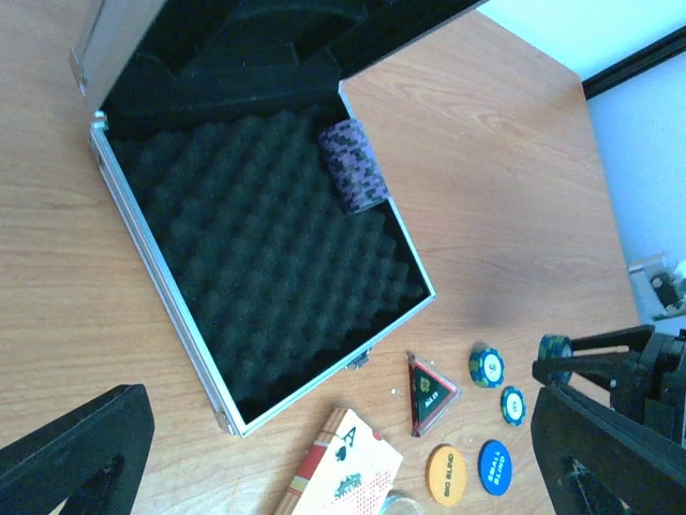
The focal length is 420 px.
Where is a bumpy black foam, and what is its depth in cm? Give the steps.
Pixel: (286, 279)
Edges: (223, 123), (337, 359)
Size in pixels = √((337 - 223)² + (359 - 123)²) = 262 px
Physical size ≈ 19.2 cm
Distance = focal length × physical size / size in pixels = 420 × 19.2 / 262 = 30.8 cm
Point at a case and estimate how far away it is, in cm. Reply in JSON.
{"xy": [210, 96], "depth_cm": 27.1}
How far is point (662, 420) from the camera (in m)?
0.265
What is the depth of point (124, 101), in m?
0.237
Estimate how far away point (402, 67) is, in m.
0.474
